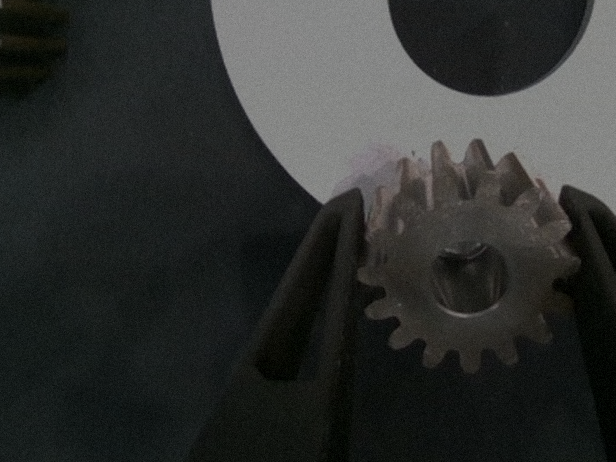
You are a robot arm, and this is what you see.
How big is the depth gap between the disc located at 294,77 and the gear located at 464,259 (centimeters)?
3.4
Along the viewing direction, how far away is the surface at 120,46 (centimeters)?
16.0
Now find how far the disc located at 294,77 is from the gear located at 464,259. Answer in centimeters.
6.6
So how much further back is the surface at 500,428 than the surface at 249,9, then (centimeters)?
2.8
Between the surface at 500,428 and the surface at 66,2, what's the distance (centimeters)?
17.4
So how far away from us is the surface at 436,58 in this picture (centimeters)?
14.3
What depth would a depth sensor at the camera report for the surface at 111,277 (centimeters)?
18.1
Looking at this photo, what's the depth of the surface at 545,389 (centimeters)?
16.4
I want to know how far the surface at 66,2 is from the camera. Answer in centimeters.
16.0
